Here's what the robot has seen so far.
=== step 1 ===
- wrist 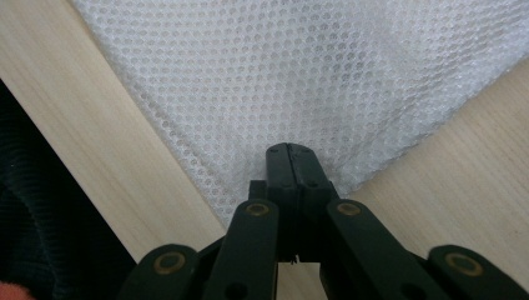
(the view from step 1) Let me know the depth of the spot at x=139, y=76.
around 11.8 centimetres
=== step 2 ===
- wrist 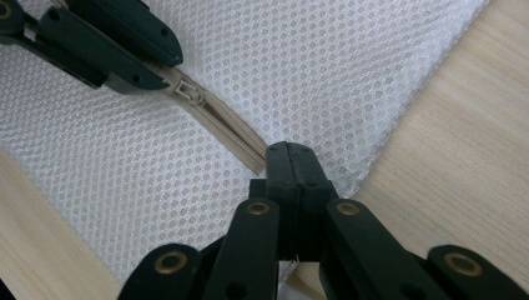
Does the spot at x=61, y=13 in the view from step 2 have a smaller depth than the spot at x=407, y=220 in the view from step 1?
yes
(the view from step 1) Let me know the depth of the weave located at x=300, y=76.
around 11.2 centimetres
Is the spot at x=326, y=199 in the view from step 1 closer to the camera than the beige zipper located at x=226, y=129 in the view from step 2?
yes
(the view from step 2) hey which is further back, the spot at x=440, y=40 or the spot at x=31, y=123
the spot at x=31, y=123
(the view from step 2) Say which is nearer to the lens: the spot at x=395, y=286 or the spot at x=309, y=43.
the spot at x=395, y=286
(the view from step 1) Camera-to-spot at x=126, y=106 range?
around 11.9 centimetres
